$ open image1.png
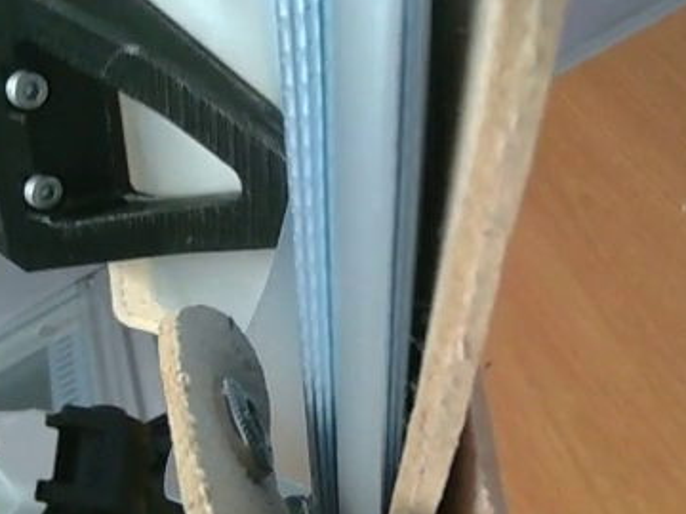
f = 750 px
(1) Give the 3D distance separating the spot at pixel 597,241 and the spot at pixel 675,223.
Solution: 60 mm
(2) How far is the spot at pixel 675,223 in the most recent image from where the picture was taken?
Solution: 570 mm
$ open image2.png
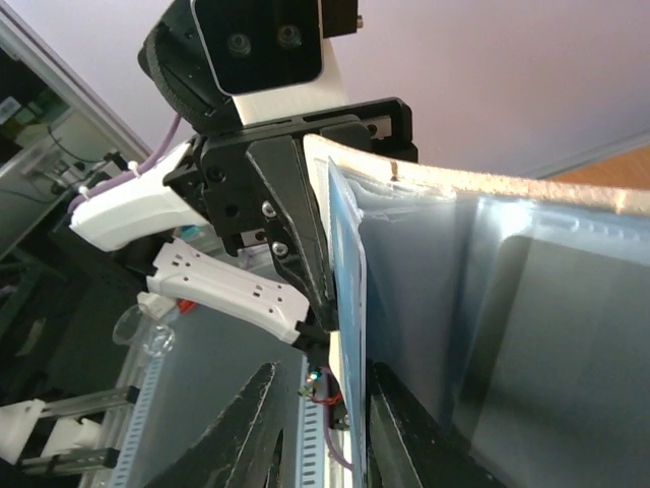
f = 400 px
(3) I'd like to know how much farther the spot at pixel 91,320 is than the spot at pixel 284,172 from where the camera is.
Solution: 2554 mm
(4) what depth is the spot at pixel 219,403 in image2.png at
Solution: 679 mm
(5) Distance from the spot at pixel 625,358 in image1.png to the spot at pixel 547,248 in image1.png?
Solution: 117 mm
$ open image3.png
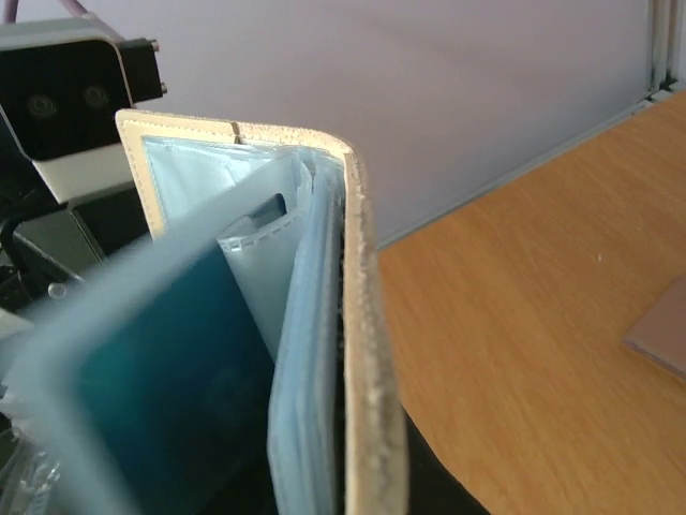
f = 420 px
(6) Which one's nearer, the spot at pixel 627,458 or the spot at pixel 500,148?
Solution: the spot at pixel 627,458
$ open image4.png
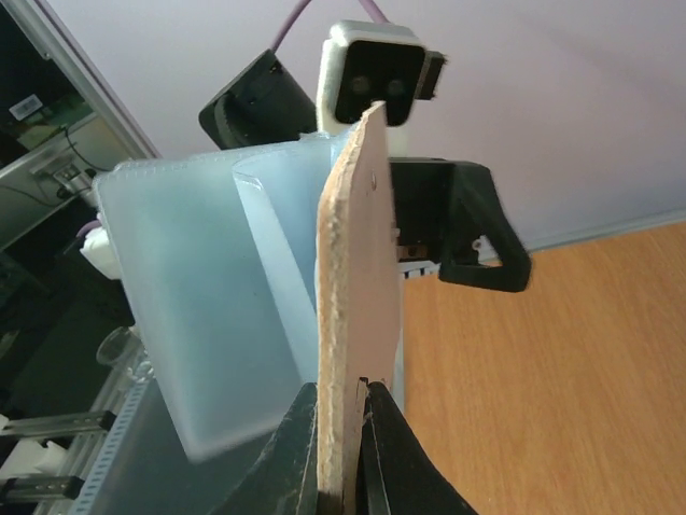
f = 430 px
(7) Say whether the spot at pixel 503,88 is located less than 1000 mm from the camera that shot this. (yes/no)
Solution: yes
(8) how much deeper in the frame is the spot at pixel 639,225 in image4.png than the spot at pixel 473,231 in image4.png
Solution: 454 mm
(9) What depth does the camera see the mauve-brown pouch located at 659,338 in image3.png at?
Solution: 413 mm
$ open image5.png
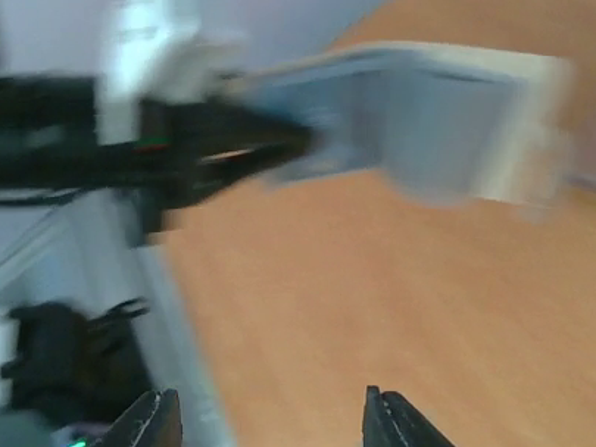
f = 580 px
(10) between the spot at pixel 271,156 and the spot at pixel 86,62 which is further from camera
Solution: the spot at pixel 86,62
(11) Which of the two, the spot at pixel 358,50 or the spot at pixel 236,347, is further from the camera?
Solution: the spot at pixel 236,347
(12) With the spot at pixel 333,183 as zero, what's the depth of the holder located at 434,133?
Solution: -286 mm
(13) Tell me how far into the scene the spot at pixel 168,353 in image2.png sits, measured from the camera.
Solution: 825 mm
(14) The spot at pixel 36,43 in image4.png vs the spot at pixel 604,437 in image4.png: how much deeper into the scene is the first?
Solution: 154 mm
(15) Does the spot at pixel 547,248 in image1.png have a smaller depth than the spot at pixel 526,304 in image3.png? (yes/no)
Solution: no
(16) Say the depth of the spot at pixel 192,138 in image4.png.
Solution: 684 mm
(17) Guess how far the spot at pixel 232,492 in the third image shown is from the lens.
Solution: 55 mm
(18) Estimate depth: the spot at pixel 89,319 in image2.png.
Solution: 2729 mm
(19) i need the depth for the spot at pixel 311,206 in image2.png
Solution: 139 mm
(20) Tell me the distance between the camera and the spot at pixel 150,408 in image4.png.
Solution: 761 mm
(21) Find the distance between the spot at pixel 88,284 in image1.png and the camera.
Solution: 773 mm
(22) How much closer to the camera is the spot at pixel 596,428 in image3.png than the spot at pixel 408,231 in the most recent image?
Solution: 103 mm
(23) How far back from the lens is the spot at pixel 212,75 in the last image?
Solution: 251 mm
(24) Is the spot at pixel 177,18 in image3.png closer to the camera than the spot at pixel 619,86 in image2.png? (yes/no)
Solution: yes
